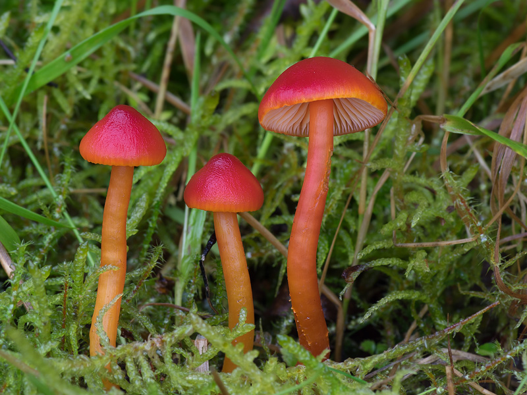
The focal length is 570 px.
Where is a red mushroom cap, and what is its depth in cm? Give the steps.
Pixel: (321, 87)
Endpoints: (262, 100), (382, 96)
Apparent size = sqrt((382 - 262)^2 + (100 - 96)^2) = 120 px
Actual size: about 2.3 cm
Distance = focal length * actual size / apparent size = 570 * 2.3 / 120 = 10.9 cm
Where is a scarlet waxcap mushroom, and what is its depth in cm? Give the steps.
Pixel: (316, 118)
Endpoints: (303, 344), (324, 57)
Apparent size = sqrt((324 - 303)^2 + (344 - 57)^2) = 288 px
Actual size: about 5.9 cm
Distance = focal length * actual size / apparent size = 570 * 5.9 / 288 = 11.7 cm
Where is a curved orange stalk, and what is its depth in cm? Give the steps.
Pixel: (311, 232)
Endpoints: (305, 346), (319, 101)
Apparent size = sqrt((319 - 305)^2 + (346 - 101)^2) = 245 px
Actual size: about 5.0 cm
Distance = focal length * actual size / apparent size = 570 * 5.0 / 245 = 11.6 cm
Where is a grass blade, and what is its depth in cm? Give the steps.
Pixel: (106, 37)
Endpoints: (17, 88), (209, 25)
Apparent size = sqrt((209 - 17)^2 + (88 - 25)^2) = 202 px
Actual size: about 5.2 cm
Distance = focal length * actual size / apparent size = 570 * 5.2 / 202 = 14.7 cm
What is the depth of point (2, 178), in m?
0.155
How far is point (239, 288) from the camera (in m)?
0.122
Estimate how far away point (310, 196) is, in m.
0.117
